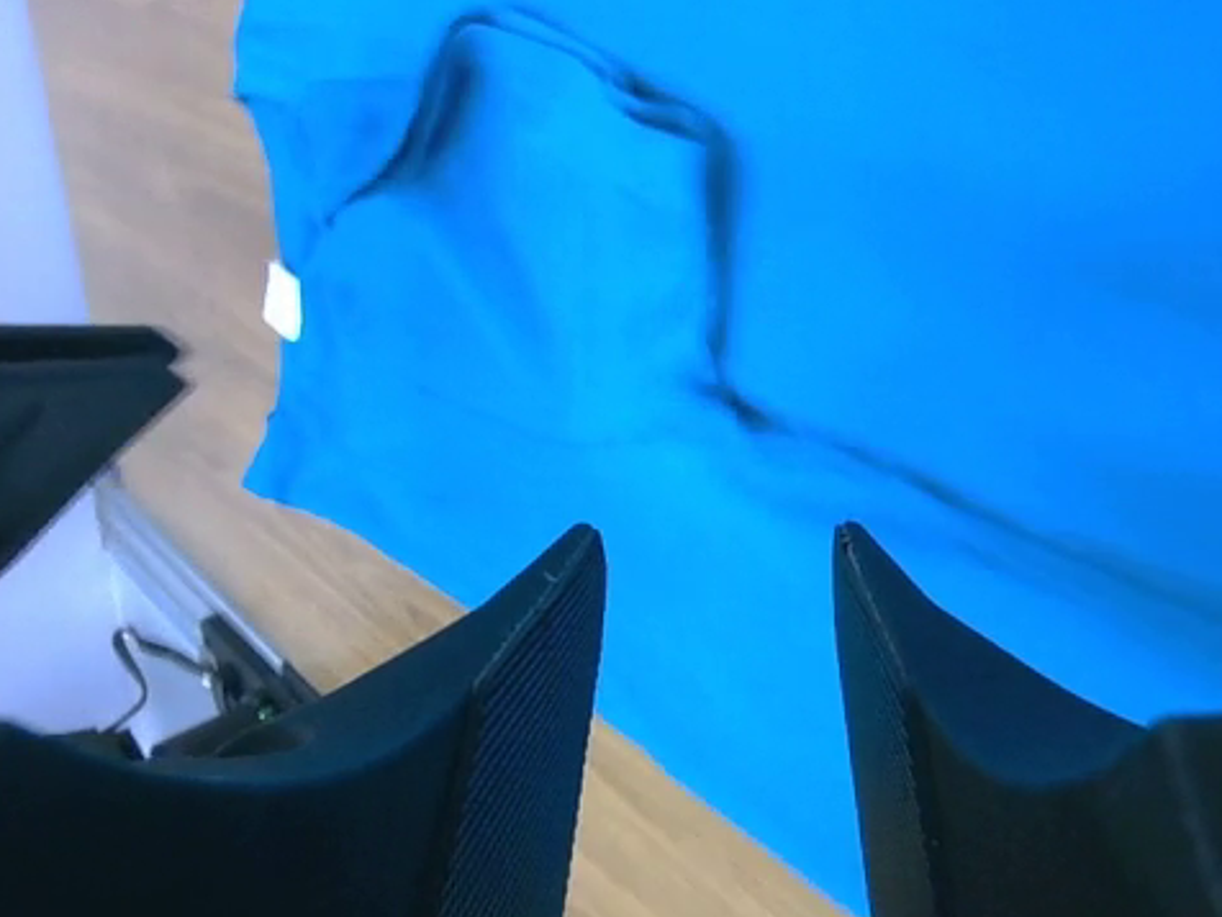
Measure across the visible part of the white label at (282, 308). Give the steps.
Real size ≈ 2.9 cm
Edges: (282, 265), (282, 335)
Apparent size = 335 - 265 = 70 px
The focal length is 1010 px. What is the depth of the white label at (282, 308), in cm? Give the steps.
Depth = focal length × real size / apparent size = 1010 × 2.9 / 70 = 41.8 cm
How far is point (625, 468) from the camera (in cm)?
30.0
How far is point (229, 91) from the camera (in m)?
0.412
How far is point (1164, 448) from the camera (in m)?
0.192
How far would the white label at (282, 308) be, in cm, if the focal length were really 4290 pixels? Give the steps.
Depth = focal length × real size / apparent size = 4290 × 2.9 / 70 = 177.7 cm
